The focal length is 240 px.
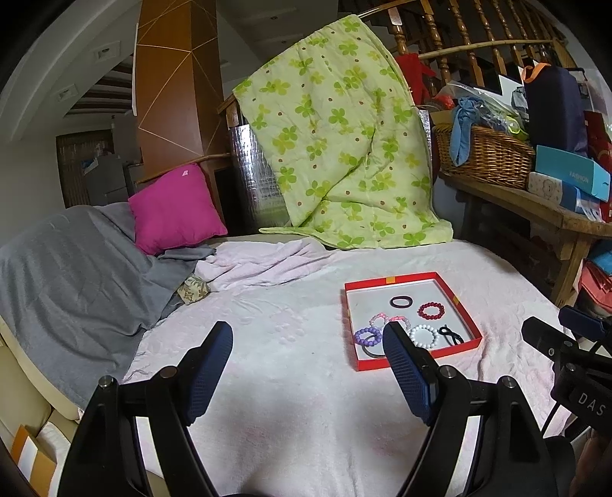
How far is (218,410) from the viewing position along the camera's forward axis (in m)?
0.344

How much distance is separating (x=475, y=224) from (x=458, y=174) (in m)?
0.500

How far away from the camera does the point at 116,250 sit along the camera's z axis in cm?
65.0

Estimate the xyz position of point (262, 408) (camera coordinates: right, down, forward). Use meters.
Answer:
(-0.076, 0.253, 0.347)

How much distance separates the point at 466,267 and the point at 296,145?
88.6 cm

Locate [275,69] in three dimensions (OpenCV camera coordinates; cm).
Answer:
(-15.5, -97.5, 88.3)

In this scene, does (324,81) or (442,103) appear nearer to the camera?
(442,103)

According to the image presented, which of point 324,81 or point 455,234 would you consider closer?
point 324,81

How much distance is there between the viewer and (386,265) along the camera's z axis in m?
0.735

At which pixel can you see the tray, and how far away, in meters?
(415, 312), 0.499 meters

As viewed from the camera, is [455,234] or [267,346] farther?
[455,234]

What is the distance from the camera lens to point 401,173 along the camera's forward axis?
1007 mm

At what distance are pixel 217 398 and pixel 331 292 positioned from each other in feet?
1.316

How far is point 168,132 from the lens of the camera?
852 millimetres

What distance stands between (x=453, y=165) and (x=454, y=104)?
10.43 inches

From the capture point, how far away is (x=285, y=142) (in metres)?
1.013

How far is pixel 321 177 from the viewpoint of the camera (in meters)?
1.013

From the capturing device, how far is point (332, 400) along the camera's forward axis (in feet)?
1.146
